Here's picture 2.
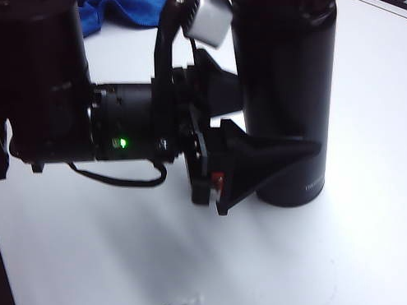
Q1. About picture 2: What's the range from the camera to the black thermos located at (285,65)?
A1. Looks like 0.223 metres.

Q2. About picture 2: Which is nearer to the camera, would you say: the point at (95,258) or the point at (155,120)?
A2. The point at (155,120), by the look of it.

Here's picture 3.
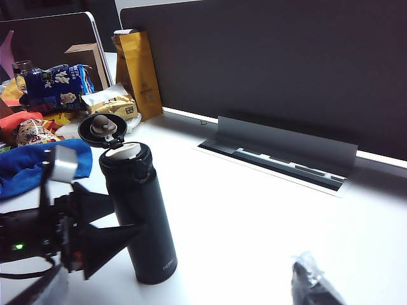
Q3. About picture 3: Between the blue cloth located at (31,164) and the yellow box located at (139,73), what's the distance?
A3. Looks like 0.393 metres.

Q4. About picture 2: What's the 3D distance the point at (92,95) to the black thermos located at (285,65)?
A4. About 0.119 metres, straight-line.

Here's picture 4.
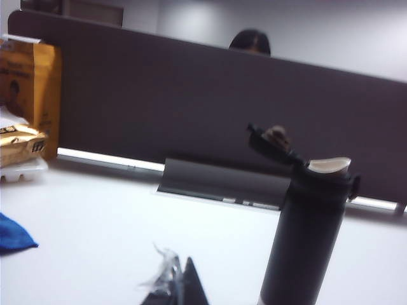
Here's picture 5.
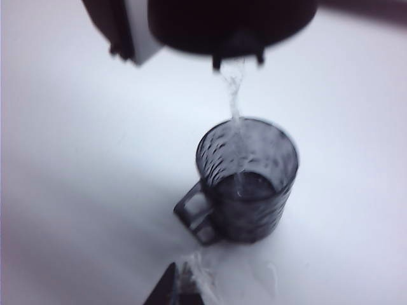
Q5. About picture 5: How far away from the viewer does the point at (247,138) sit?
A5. Close to 0.257 metres.

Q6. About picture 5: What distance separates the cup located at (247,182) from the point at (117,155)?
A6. Somewhere around 0.160 metres.

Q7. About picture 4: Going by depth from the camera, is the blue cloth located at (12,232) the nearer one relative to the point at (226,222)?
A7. yes

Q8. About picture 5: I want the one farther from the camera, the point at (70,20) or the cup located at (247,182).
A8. The point at (70,20), by depth.

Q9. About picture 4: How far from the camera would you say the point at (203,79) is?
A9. The camera is 0.698 metres from the point at (203,79).

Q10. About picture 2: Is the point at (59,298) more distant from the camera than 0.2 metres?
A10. yes

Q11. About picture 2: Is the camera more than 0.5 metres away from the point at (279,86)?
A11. no

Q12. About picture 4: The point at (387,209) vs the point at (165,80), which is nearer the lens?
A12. The point at (165,80) sits closer.

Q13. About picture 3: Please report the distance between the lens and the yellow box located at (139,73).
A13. Depth: 0.894 metres.

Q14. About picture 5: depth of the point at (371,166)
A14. It's about 0.311 metres away.

